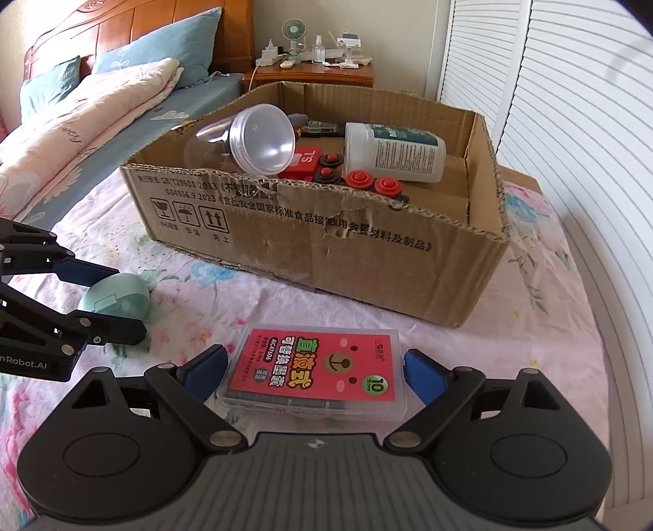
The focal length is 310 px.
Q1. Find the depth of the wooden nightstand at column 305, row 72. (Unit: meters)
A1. 0.897 m.

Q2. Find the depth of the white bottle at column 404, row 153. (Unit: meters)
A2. 0.224 m.

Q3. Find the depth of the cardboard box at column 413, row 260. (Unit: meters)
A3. 0.146 m.

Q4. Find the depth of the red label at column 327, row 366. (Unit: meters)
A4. 0.131 m.

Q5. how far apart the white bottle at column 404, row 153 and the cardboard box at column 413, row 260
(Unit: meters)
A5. 0.122 m.

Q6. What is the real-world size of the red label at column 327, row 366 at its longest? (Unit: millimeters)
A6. 69 mm.

